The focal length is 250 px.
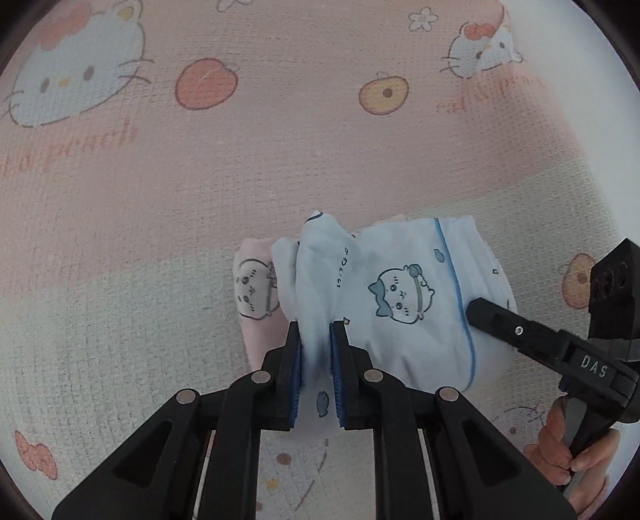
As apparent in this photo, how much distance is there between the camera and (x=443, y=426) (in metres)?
0.052

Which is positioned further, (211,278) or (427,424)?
(211,278)

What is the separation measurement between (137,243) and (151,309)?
49 millimetres

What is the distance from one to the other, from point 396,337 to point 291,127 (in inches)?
8.98

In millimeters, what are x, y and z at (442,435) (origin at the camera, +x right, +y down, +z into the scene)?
(36, 47, 51)

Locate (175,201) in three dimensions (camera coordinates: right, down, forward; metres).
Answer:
(-0.109, -0.051, 0.164)

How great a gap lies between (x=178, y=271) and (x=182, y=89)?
0.619ft

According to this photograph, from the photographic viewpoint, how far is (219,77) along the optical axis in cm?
18.6

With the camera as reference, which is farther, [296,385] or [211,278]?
[211,278]

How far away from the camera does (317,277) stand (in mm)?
120

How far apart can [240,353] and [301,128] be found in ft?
0.753

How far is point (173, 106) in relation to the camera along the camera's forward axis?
0.173 metres

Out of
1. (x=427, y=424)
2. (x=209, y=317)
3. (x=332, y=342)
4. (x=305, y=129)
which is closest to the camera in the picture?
(x=427, y=424)

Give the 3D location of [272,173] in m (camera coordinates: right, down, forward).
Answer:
(-0.040, -0.086, 0.213)

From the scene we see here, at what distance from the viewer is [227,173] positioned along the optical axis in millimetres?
193

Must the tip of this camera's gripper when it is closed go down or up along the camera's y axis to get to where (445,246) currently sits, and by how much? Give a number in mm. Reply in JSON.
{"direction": "up", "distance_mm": 49}

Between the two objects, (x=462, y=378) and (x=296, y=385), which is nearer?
(x=296, y=385)

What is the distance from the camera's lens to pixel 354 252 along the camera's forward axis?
0.139 metres

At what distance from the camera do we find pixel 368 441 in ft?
0.494

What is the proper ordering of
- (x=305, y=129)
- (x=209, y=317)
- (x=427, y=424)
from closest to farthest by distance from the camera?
1. (x=427, y=424)
2. (x=209, y=317)
3. (x=305, y=129)

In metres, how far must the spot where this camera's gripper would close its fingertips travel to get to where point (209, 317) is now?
0.069

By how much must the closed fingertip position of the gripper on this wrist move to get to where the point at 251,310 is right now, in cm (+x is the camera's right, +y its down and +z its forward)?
(-3.5, -1.1, 0.1)

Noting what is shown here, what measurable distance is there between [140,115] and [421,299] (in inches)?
11.25

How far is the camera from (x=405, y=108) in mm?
259

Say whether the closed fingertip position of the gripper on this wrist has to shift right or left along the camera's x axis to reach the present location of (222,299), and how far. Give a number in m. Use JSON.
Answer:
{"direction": "left", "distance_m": 0.061}

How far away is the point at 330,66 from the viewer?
8.83 inches

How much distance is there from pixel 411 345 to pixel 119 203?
0.745ft
